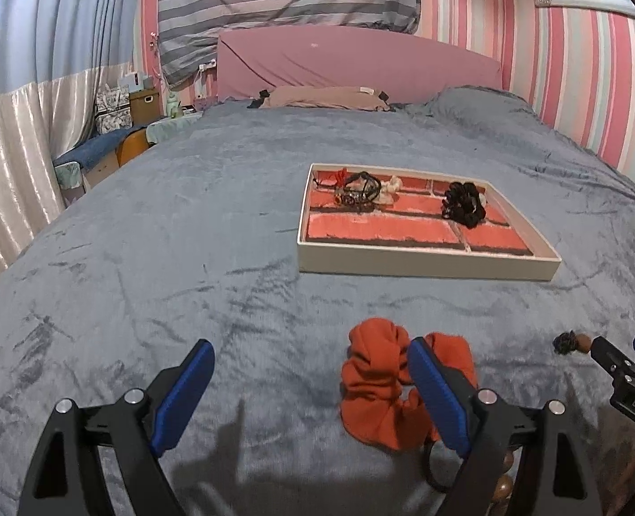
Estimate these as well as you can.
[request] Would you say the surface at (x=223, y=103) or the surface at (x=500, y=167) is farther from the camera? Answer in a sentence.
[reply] Out of the surface at (x=223, y=103) and the surface at (x=500, y=167), the one further from the camera is the surface at (x=223, y=103).
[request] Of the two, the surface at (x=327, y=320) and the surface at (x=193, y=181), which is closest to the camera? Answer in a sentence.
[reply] Of the surface at (x=327, y=320) and the surface at (x=193, y=181), the lower depth value goes to the surface at (x=327, y=320).
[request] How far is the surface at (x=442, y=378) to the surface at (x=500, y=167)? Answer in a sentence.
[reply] The distance from the surface at (x=442, y=378) to the surface at (x=500, y=167) is 32 inches.
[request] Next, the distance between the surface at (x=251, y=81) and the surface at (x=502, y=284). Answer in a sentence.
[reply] The distance separating the surface at (x=251, y=81) and the surface at (x=502, y=284) is roughly 70 inches.
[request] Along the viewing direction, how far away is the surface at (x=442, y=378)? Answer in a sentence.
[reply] Relative to the camera, the surface at (x=442, y=378) sits at a depth of 3 inches.
